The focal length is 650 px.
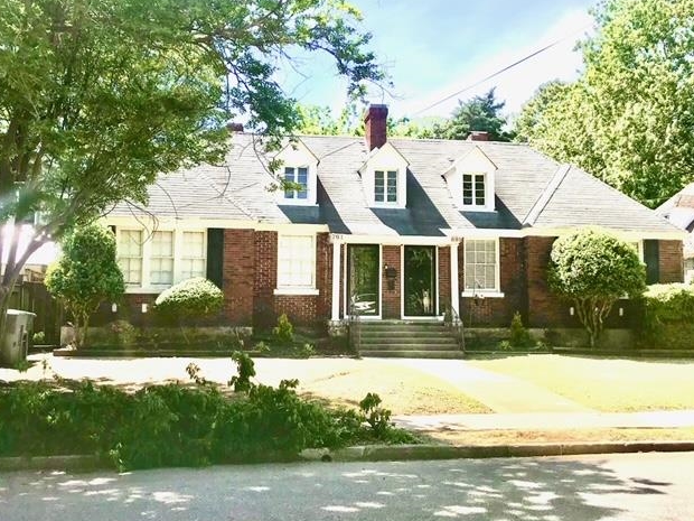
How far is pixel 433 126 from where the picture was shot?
5419cm

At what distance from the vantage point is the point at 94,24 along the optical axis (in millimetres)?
7870

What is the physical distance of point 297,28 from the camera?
9624 millimetres

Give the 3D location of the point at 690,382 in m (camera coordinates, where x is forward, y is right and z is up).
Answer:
(13.26, 7.01, -2.49)

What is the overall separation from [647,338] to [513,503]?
16.2 metres

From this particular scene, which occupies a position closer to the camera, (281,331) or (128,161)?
(128,161)

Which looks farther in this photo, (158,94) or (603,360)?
(603,360)

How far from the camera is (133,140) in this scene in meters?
9.15

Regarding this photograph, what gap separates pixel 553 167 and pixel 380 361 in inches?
486

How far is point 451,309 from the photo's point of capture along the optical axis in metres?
20.1

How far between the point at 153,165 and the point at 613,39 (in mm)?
37319

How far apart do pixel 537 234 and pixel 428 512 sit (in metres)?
16.5

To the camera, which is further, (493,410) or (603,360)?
(603,360)

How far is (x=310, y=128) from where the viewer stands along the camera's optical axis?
4471cm

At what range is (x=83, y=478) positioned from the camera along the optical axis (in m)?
6.61

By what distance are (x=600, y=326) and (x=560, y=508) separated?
51.9 feet

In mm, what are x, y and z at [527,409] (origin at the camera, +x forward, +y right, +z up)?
(10584, 2946, -2425)

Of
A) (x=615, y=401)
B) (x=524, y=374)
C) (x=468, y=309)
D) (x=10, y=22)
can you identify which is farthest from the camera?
(x=468, y=309)

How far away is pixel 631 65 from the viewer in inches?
1524

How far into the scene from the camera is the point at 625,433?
343 inches

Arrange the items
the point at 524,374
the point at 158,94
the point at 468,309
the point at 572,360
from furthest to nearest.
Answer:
1. the point at 468,309
2. the point at 572,360
3. the point at 524,374
4. the point at 158,94

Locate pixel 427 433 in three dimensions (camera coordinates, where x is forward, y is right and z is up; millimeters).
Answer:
(8688, 1070, -2303)

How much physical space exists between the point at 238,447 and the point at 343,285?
1324cm
